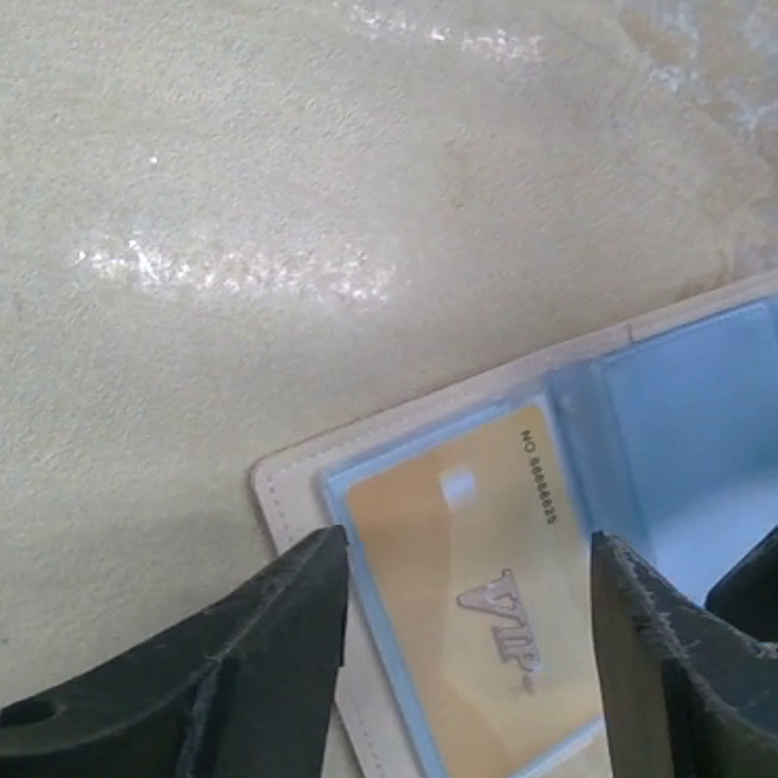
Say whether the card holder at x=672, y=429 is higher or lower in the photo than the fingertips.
Higher
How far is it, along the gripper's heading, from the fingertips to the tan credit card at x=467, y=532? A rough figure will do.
3 cm
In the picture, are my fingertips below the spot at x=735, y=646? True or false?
False
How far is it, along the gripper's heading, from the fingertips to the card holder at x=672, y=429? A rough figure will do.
7 cm
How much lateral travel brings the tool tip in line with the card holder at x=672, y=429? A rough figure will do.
Right by 5 cm
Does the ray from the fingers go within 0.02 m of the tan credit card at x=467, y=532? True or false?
False
